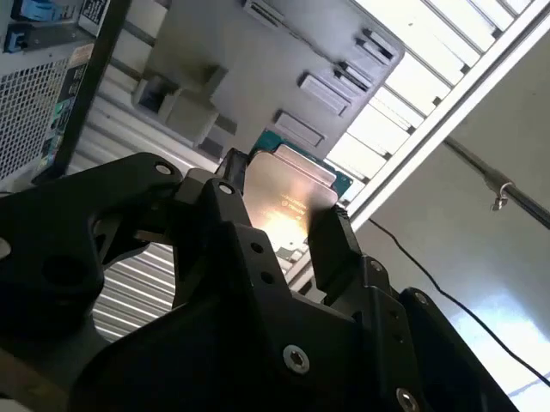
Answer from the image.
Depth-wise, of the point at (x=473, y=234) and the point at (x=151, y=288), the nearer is the point at (x=151, y=288).
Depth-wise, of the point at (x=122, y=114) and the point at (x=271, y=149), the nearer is the point at (x=271, y=149).
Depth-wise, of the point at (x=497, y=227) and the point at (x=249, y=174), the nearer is the point at (x=249, y=174).
